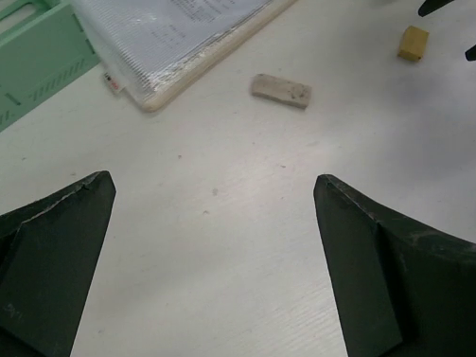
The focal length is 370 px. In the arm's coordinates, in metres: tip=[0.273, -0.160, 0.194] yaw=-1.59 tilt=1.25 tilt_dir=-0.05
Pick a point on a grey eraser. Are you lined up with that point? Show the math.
Grey eraser: at (280, 92)
Going straight down, the gripper lands at: (203, 233)
Gap right in the picture ≈ 0.070 m
Gap up in the picture ≈ 0.129 m
Picture right, in the arm's axes = (cos(yaw), sin(yaw)) = (cos(-1.59), sin(-1.59)) = (-0.019, -1.000)
Picture up, in the arm's axes = (-sin(yaw), cos(yaw)) = (1.000, -0.019)
Move = gap right × picture right + gap up × picture up = 0.070 × (-0.019, -1.000) + 0.129 × (1.000, -0.019) = (0.128, -0.072) m
Target = tip + move = (0.273, -0.160) + (0.128, -0.072) = (0.401, -0.232) m
Length of the move = √(0.128² + (-0.072)²) = 0.147 m
Lined up (within 0.02 m)? 0.147 ≥ 0.02, so no
